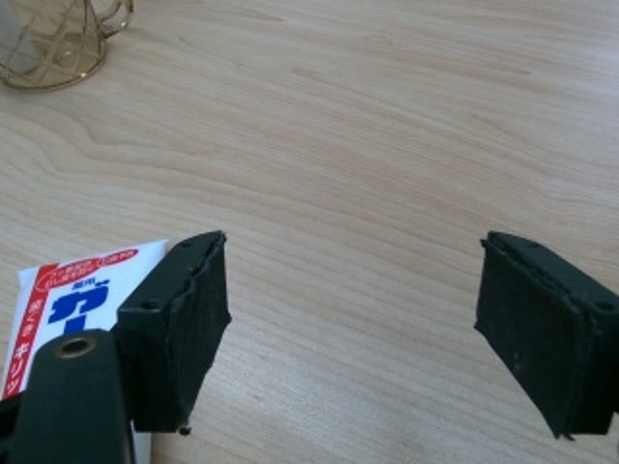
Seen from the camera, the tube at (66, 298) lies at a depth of six inches.
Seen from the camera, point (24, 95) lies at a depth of ten inches.
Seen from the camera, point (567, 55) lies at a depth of eleven inches.
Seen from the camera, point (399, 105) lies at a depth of ten inches.
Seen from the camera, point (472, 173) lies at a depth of nine inches.
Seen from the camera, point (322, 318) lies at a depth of seven inches.
